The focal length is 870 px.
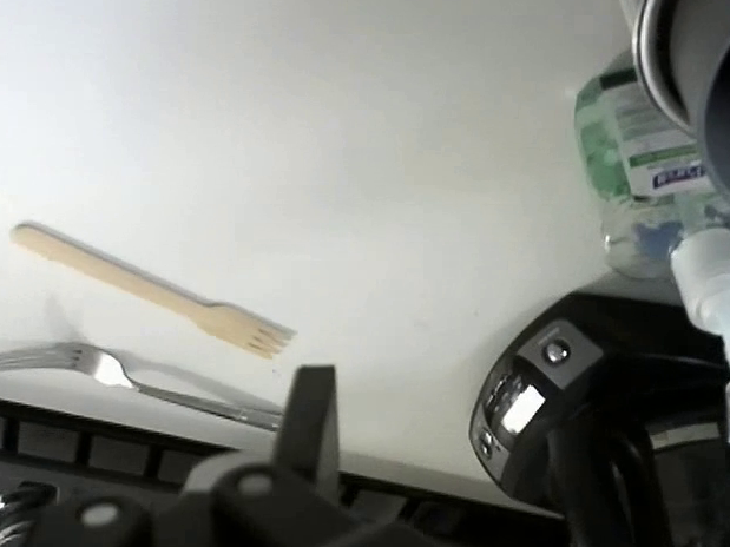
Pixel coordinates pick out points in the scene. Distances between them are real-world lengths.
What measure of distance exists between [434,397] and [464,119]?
0.208m

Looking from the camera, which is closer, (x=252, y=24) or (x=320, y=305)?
(x=252, y=24)

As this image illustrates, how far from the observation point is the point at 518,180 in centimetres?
43.2

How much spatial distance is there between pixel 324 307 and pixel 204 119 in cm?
13.4

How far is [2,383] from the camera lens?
1.812 ft

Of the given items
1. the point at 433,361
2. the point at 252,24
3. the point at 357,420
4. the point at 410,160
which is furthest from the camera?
the point at 357,420

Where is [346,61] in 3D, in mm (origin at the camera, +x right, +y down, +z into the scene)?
(-8, -94, 389)

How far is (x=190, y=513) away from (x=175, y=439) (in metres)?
0.489

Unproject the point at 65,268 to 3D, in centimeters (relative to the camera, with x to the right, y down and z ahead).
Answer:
(-16.3, -0.3, 48.1)

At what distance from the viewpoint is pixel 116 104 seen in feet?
1.338

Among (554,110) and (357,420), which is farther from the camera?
(357,420)

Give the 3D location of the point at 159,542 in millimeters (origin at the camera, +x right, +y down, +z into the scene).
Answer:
(-26, 34, 111)

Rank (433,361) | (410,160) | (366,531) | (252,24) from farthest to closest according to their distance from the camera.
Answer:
1. (433,361)
2. (410,160)
3. (252,24)
4. (366,531)

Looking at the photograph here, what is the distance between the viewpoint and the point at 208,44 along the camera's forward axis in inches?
15.17

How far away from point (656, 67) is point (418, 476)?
0.418 meters

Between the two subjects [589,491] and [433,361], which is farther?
[433,361]

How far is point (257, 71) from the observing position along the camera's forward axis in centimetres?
39.4

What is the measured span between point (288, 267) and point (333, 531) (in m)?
0.379

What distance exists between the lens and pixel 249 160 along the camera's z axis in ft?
1.402

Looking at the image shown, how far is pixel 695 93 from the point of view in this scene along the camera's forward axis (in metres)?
0.221

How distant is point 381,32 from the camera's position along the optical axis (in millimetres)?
379

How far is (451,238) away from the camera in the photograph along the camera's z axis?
458 millimetres

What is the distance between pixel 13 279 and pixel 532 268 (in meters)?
0.286
